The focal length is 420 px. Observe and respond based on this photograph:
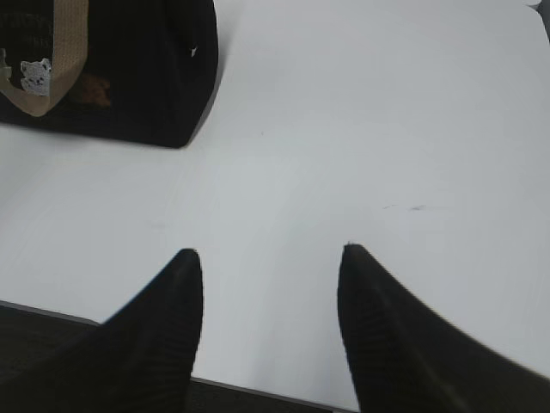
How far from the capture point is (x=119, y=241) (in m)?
0.36

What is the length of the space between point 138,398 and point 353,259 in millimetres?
62

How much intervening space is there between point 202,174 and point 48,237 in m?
0.14

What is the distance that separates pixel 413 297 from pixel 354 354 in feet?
0.08

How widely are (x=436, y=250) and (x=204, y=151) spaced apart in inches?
9.23

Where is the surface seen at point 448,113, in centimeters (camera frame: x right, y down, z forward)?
(18.8, -8.5, 46.6)

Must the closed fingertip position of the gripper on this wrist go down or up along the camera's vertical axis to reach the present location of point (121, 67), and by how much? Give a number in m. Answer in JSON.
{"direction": "up", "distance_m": 0.129}

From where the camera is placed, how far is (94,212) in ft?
1.22

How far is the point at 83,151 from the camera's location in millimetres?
410

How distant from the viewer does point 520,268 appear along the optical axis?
0.36 metres

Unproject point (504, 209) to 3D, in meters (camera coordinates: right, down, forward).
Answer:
(0.211, 0.017, 0.395)

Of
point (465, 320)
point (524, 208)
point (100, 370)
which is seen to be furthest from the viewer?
point (524, 208)

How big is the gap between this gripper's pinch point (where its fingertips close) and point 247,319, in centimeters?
21.5

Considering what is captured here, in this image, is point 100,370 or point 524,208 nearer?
point 100,370

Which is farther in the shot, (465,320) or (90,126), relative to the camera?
(90,126)

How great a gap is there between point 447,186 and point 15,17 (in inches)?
15.57

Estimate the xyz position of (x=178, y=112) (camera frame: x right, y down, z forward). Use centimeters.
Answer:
(-9.0, -7.2, 38.5)

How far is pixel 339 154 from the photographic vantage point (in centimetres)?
42.5

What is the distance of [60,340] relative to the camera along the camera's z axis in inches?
12.07

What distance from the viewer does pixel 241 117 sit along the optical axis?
447mm

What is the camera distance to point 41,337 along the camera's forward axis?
12.10 inches

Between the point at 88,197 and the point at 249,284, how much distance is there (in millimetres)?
167

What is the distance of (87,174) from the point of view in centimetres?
39.5

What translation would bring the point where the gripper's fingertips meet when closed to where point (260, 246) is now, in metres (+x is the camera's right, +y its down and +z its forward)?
(-0.013, 0.022, 0.239)

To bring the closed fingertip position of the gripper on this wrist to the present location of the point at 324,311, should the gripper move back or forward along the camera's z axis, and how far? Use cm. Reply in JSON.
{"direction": "forward", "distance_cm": 20.8}

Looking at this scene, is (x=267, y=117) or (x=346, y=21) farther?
(x=346, y=21)

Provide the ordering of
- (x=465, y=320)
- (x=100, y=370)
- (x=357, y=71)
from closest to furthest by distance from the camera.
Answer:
(x=100, y=370) < (x=465, y=320) < (x=357, y=71)
